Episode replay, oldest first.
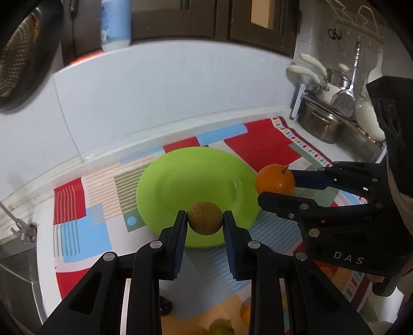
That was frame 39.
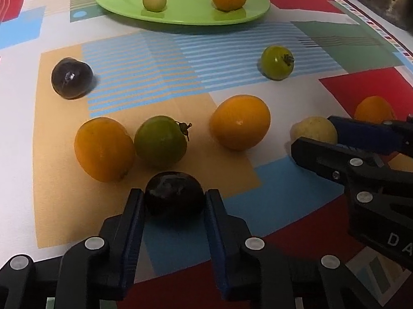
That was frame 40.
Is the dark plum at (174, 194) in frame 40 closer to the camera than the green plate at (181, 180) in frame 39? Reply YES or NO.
YES.
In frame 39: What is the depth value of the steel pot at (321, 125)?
429 mm.
